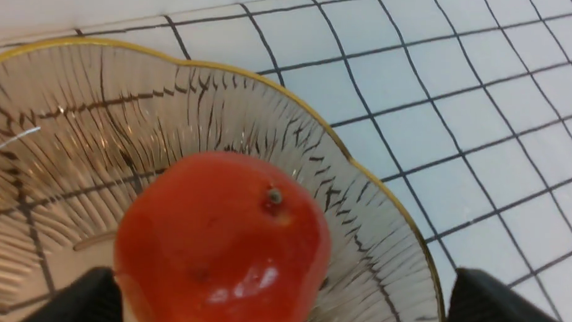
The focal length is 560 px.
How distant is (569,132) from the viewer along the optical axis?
39.8 cm

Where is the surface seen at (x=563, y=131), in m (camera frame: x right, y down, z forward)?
(0.193, -0.020, 0.396)

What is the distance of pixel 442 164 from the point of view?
0.34 metres

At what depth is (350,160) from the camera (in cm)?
26.5

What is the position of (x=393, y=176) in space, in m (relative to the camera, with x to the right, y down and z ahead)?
(0.061, 0.009, 0.321)

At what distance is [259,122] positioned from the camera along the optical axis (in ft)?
0.88

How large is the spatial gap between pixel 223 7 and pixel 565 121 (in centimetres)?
25.3

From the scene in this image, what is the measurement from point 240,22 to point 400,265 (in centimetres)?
17.1

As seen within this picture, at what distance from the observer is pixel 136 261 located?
172 mm

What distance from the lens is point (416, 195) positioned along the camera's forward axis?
32.1cm

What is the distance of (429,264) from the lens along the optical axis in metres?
0.25

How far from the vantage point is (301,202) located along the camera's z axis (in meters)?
0.20

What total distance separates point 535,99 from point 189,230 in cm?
31.6

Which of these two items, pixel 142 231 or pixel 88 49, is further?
pixel 88 49

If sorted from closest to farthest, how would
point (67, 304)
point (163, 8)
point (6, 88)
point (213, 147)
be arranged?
point (67, 304) → point (6, 88) → point (213, 147) → point (163, 8)

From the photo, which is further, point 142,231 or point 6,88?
point 6,88

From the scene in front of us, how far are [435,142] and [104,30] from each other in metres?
0.20

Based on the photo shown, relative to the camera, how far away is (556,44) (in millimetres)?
445

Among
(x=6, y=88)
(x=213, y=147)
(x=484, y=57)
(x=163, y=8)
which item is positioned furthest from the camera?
(x=484, y=57)

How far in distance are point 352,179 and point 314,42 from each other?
11.8 cm

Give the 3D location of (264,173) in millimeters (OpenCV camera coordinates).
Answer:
(-8, 5, 198)

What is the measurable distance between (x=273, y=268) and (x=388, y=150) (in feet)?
0.56

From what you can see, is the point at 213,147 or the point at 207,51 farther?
the point at 207,51
